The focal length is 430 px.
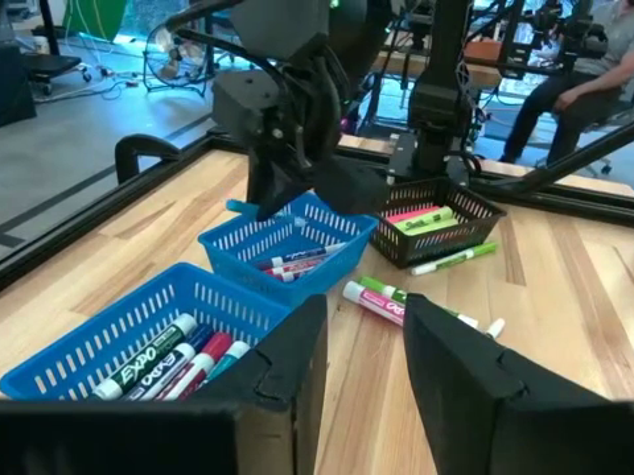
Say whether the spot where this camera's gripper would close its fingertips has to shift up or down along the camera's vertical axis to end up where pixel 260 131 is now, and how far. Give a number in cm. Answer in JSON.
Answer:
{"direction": "up", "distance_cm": 9.3}

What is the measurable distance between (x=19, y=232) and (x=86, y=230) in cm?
184.0

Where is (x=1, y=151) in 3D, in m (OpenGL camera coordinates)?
(-1.984, 0.546, -2.733)

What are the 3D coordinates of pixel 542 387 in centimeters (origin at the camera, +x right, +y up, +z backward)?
(3.3, -2.2, -6.1)

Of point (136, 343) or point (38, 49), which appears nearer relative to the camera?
point (136, 343)

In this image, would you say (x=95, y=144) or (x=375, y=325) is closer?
(x=375, y=325)

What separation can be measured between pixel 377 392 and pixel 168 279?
190 millimetres

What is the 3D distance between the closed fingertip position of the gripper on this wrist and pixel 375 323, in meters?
0.300

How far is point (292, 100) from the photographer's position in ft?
0.999

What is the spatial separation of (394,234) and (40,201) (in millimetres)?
2339

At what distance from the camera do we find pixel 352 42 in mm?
303

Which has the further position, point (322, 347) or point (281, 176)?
point (281, 176)

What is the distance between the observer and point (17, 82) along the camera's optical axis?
3.141m

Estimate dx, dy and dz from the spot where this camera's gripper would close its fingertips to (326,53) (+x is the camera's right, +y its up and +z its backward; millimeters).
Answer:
(-6, 147, -187)

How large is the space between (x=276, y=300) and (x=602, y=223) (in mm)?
524

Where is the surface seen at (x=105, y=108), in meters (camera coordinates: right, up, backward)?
(-1.766, 1.075, -3.609)

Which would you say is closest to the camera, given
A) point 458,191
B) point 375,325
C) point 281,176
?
point 281,176

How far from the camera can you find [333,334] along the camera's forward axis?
0.384 m

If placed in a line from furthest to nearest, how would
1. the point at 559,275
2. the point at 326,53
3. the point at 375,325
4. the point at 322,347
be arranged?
the point at 559,275 → the point at 375,325 → the point at 326,53 → the point at 322,347

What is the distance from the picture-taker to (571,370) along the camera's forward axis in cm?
36.5

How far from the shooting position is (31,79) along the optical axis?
142.16 inches

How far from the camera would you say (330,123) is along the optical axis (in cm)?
32.8

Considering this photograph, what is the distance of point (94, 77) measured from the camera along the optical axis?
419.3 centimetres

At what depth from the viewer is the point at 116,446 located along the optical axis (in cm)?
3.6

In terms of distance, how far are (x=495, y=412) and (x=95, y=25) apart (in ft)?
19.569

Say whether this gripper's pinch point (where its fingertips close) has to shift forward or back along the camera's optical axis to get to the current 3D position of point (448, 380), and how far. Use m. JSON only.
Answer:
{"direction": "back", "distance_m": 0.033}

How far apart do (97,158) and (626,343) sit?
296.3 cm
